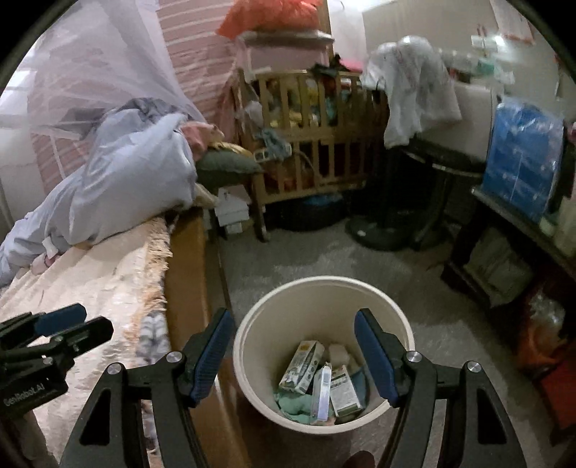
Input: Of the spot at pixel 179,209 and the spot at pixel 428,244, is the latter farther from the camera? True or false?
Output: True.
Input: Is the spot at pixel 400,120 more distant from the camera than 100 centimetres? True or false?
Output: False.
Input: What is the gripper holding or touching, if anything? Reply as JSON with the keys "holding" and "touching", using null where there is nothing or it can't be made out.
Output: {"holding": null, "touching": null}
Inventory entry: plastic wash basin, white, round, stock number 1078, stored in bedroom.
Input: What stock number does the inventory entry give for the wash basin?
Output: The stock number given for the wash basin is 1078.
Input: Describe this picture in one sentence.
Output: Black gripper fingers reach into a cluttered room where a round white basin holding several small items sits on a grey floor beside a bed with patterned bedding, with a wooden crib-like frame piled with things behind it.
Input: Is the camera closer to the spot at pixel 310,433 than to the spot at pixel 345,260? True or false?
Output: True.
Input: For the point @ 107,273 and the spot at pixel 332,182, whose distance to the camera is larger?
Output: The spot at pixel 332,182.
